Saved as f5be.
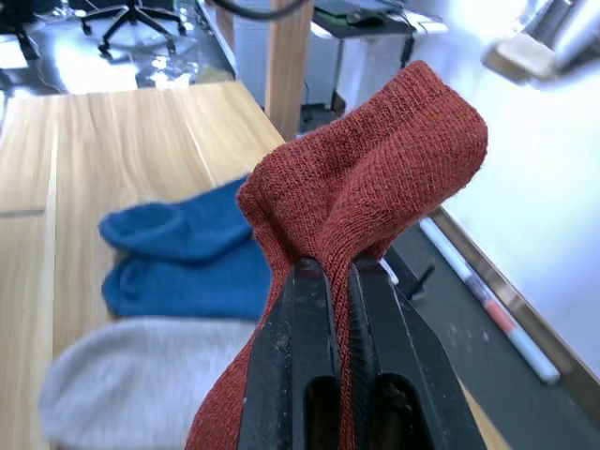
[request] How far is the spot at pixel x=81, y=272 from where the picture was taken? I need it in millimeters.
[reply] 285
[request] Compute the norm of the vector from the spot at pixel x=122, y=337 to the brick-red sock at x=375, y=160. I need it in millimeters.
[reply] 205
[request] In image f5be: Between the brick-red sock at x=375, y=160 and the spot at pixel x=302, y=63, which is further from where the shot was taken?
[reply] spot at pixel x=302, y=63
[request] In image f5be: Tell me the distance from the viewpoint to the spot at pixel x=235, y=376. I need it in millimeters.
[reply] 88
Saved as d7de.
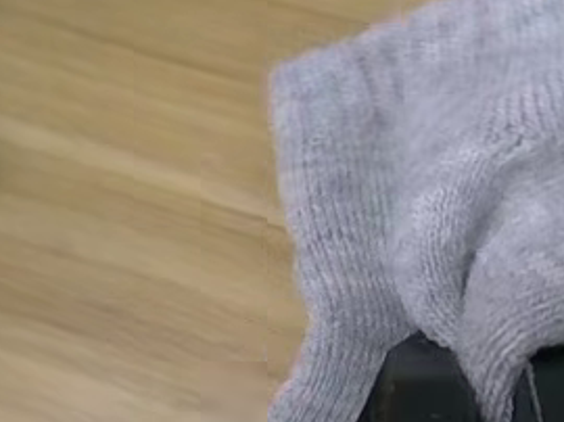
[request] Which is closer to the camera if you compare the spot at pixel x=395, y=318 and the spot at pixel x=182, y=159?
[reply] spot at pixel x=395, y=318
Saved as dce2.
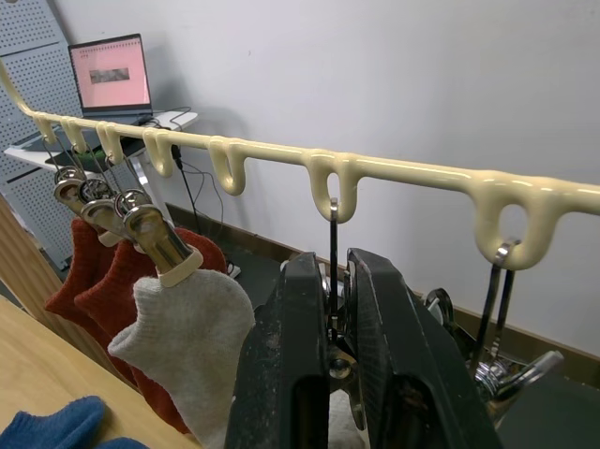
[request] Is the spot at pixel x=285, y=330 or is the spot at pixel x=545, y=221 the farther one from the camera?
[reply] spot at pixel x=545, y=221
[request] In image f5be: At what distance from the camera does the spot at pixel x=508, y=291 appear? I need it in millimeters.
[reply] 1227
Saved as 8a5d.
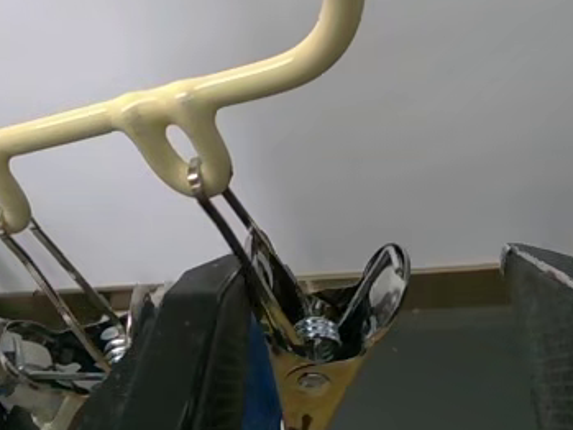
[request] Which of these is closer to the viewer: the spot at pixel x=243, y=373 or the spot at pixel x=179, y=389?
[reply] spot at pixel x=179, y=389
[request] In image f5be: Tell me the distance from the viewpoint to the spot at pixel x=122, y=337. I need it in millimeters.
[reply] 228
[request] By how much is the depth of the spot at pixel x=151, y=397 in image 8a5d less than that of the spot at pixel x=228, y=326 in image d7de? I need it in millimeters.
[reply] 45
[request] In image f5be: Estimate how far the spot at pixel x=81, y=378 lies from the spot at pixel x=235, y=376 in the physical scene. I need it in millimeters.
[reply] 173
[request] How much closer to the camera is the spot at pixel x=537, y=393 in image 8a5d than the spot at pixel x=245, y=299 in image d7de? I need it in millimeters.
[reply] 20
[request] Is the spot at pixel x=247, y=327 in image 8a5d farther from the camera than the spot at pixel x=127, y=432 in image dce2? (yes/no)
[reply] No
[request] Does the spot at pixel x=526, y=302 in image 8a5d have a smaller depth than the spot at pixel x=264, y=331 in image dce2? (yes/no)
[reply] No
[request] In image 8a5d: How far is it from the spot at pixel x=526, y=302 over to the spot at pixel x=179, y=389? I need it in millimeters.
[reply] 57
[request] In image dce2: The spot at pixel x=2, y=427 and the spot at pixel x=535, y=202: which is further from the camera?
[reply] spot at pixel x=2, y=427
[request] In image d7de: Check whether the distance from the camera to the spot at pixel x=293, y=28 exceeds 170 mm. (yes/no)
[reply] No
